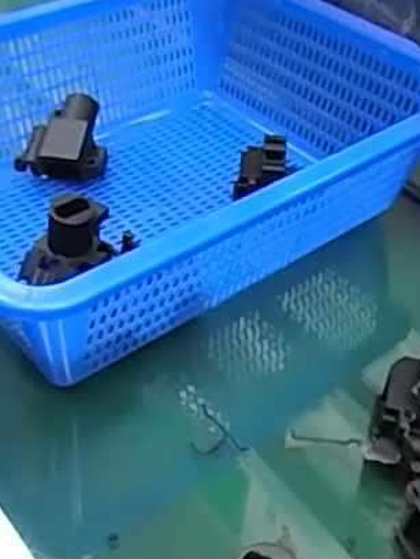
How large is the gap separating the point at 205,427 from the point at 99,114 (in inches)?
11.53

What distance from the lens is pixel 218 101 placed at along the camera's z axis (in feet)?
2.491

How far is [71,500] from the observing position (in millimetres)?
540

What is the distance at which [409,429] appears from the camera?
1.449 ft

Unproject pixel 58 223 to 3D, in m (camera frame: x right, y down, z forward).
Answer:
(-0.100, -0.037, 0.514)

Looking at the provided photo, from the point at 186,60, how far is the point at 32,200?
213 millimetres

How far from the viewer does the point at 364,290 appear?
665 mm

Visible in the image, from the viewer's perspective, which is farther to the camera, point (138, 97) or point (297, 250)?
point (138, 97)

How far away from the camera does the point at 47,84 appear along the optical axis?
661 millimetres

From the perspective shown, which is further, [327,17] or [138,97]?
[138,97]

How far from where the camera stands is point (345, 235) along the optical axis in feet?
2.014

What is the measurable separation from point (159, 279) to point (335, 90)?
30.4 cm

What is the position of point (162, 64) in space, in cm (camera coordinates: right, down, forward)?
(-4.5, -20.0, 72.5)

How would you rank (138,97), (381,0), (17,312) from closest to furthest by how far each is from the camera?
(17,312) < (138,97) < (381,0)

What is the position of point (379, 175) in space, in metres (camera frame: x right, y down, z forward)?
(0.121, -0.075, 0.567)

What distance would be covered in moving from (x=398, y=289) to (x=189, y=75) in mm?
282

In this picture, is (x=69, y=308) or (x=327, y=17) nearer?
(x=69, y=308)

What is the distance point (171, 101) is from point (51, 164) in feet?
0.555

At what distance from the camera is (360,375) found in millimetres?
693

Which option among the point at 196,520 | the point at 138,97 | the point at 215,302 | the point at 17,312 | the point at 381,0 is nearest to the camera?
the point at 17,312

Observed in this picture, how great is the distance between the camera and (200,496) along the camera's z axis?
0.593 m

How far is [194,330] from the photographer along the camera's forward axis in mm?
544

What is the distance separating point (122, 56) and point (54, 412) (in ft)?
1.113
